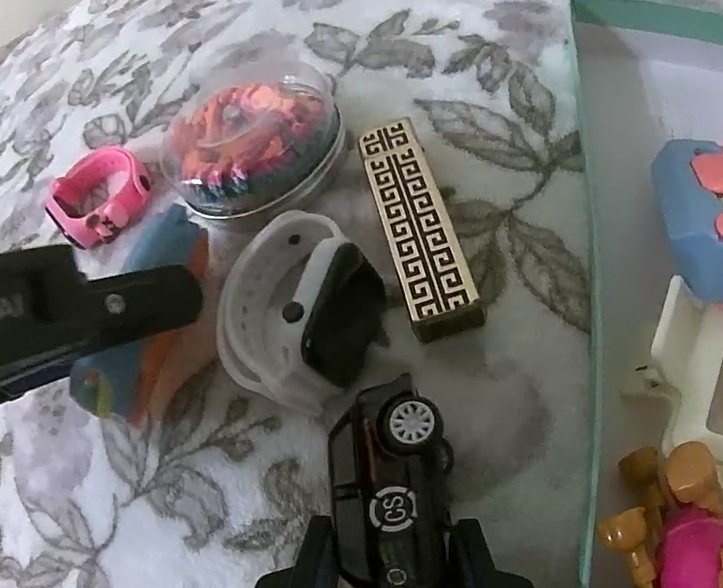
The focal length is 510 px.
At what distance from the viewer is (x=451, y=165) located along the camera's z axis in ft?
0.574

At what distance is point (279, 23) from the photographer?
0.256 metres

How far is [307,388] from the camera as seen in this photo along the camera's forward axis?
0.434ft

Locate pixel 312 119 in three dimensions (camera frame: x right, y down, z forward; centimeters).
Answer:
(-1.8, -6.3, 17.5)

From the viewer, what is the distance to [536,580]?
0.109 metres

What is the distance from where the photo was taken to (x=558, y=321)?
139mm

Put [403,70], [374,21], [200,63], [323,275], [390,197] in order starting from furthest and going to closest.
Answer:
[200,63]
[374,21]
[403,70]
[390,197]
[323,275]

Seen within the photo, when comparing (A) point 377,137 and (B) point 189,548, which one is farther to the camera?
(A) point 377,137

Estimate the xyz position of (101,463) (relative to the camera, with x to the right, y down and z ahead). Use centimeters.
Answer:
(-9.7, 5.8, 16.2)

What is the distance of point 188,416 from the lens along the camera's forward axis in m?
0.160

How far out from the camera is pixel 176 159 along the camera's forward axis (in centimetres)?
18.9

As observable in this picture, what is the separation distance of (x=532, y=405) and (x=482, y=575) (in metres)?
0.057

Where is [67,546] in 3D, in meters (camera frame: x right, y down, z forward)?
(-0.115, 0.089, 0.152)

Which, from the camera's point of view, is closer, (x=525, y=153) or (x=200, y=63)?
(x=525, y=153)

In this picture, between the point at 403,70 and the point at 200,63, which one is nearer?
the point at 403,70

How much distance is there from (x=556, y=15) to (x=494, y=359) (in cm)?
17.3

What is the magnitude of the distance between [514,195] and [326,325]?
0.079 m

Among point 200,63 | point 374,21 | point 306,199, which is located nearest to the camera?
point 306,199

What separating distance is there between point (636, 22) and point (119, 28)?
37.1cm

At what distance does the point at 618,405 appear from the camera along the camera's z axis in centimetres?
12.0

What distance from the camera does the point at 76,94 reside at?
30.9cm

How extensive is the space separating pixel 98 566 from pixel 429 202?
0.549 feet

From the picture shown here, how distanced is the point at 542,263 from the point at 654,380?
0.179 ft
